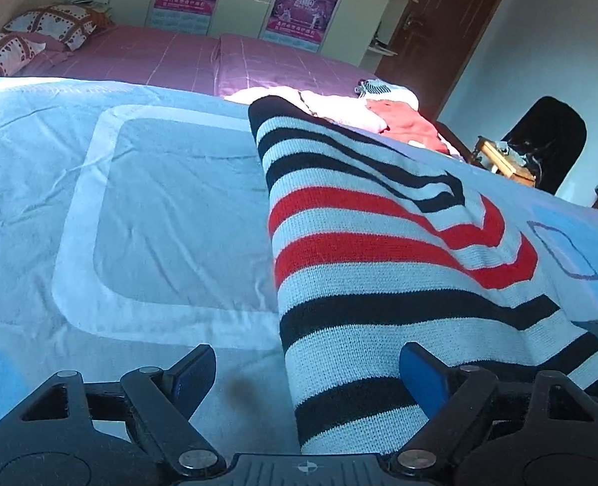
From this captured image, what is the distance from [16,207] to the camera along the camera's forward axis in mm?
187

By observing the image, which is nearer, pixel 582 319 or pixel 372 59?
pixel 582 319

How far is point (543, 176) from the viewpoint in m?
2.203

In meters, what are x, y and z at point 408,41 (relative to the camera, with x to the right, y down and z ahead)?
(0.922, -1.733, 2.781)

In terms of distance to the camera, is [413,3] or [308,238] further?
[413,3]

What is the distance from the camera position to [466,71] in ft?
10.006

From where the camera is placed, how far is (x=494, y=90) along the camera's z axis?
2.751 m

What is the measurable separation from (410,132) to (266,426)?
127.0 centimetres

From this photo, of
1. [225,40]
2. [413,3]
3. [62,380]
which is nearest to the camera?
[62,380]

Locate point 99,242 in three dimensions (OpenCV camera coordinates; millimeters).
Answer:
(-116, -1, 197)

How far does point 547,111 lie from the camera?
7.004 feet

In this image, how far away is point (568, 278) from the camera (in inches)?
15.02

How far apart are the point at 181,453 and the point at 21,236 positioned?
188 millimetres

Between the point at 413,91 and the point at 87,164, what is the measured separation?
3.395 m

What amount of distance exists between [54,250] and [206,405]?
0.123 meters

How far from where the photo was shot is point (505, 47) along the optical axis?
258.5 centimetres

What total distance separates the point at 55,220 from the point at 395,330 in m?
0.202

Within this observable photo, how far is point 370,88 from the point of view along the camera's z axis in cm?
148.5

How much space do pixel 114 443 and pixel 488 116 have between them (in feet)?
11.355

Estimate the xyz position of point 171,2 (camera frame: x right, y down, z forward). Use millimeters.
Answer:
(-792, -1508, 1888)

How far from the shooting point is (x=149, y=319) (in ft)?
0.571

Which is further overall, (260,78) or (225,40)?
(225,40)

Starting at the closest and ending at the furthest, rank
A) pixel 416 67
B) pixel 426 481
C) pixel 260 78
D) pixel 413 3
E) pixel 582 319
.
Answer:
pixel 426 481
pixel 582 319
pixel 260 78
pixel 413 3
pixel 416 67
